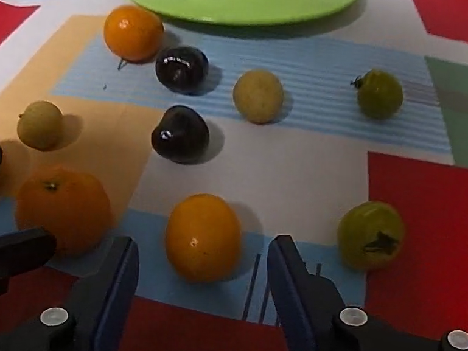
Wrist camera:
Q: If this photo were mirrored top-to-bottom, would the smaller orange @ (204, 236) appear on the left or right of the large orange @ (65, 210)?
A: right
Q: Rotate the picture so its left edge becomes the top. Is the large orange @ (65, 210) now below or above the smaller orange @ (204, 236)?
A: above
